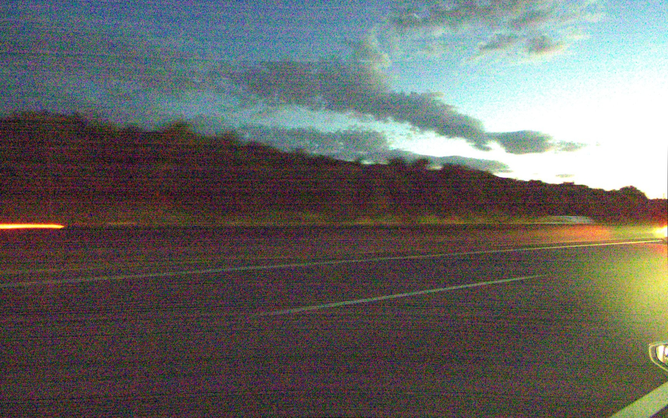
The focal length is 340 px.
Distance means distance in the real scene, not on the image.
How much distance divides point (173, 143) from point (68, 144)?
838 centimetres

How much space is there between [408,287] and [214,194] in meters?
29.4

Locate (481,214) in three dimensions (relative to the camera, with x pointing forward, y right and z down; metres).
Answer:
(52.23, 22.11, 0.42)

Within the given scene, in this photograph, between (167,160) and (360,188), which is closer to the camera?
(167,160)

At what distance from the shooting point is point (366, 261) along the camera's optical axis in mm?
9814

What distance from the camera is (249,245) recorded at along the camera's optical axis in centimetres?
965

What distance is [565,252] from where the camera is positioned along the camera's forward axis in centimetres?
1324

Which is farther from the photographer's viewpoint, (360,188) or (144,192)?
(360,188)

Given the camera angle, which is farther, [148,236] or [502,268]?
[502,268]

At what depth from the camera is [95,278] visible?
6775 mm

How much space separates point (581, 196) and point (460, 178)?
107ft

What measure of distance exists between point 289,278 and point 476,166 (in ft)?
195

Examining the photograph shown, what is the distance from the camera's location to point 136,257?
8.17 m

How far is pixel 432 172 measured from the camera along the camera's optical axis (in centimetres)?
5138

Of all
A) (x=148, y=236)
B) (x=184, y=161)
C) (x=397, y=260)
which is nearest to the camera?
(x=148, y=236)

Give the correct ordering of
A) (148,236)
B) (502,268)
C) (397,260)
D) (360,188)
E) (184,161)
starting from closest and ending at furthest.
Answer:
(148,236) → (502,268) → (397,260) → (184,161) → (360,188)

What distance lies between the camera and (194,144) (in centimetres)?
3440

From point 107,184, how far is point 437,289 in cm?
3128

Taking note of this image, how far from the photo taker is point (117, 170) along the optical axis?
33177 millimetres

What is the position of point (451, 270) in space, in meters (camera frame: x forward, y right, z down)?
(8.52, 2.85, 1.41)

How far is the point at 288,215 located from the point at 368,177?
1477 cm

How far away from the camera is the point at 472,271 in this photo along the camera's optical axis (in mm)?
8609

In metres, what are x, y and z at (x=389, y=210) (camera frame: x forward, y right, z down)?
(44.57, 6.88, -0.09)
